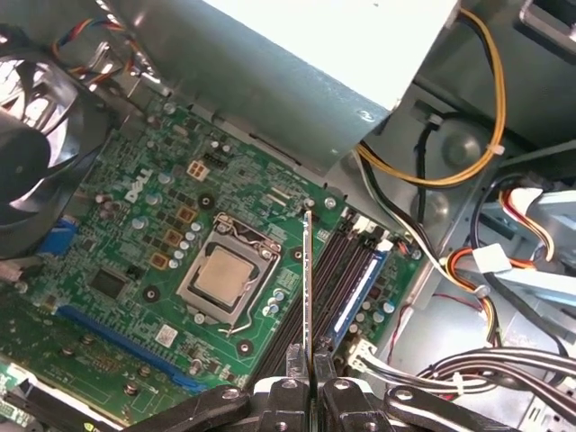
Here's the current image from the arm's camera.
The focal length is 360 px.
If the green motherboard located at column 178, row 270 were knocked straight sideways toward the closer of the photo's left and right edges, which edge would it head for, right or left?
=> left
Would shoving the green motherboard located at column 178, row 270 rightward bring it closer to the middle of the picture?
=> yes
